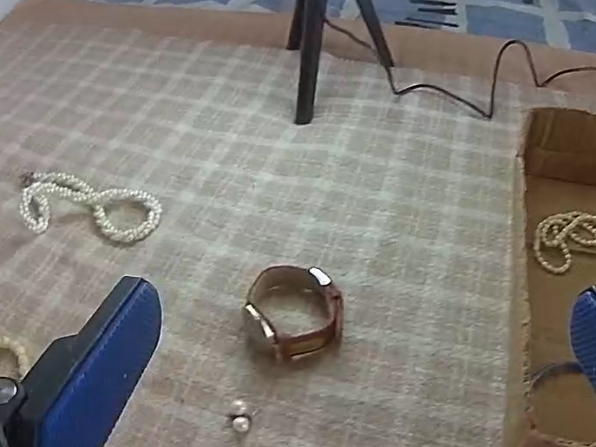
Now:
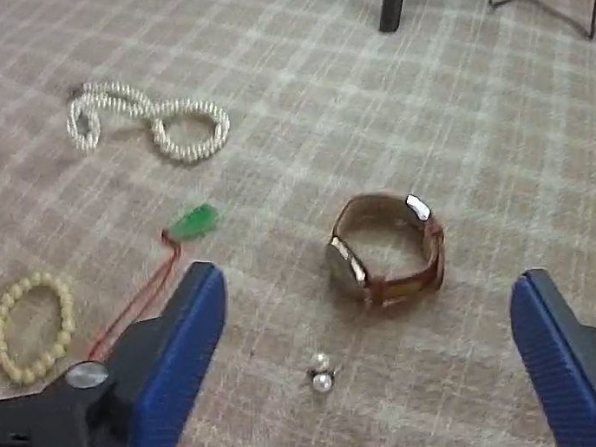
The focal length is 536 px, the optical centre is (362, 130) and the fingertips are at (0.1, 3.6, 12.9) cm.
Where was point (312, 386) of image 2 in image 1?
[233, 427]
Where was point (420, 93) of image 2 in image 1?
[327, 177]
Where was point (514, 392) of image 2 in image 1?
[410, 429]
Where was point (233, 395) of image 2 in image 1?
[167, 436]
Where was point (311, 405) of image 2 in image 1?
[233, 443]
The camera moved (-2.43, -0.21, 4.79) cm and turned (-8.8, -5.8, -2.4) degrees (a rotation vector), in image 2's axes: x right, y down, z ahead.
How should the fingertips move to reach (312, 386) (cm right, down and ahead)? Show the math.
Match in image 1: (233, 427)
Lens distortion: too large to triangulate
Depth by eye ≈ 22.1 cm
Right of the camera ≈ -2.2 cm
Down from the camera ≈ 11.5 cm
From the fingertips = (right, down, depth) - fingertips = (-2.2, 11.5, 22.1) - (0.1, 3.6, 12.9) = (-2.3, 7.9, 9.2) cm
Between the fingers? no
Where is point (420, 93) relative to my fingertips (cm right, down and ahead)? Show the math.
Match in image 1: (327, 177)
Lens distortion: small
Without the rotation = (327, 177) rotated by (8.8, 5.8, 2.4) degrees = (381, 94)
Disparity in x = 381 - 420 = -39 px
Pixels from centre = 381 - 362 = 19 px
Depth = (focal length × move right - pixels from centre × move ahead) / disparity = (536 × (-2.43) - 19 × 4.79) / (-39) = (-1302.48 - 91.01) / (-39) = -1393.49 / (-39) = 35.7 cm
Right of the camera = (x - centre x) × depth / focal length = (420 - 362) × 35.7 / 536 = 3.9 cm
Down from the camera = (y - centre y) × depth / focal length = (93 - 130) × 35.7 / 536 = -2.5 cm
From the fingertips = (right, down, depth) - fingertips = (3.9, -2.5, 35.7) - (0.1, 3.6, 12.9) = (3.8, -6.1, 22.8) cm
Between the fingers? no
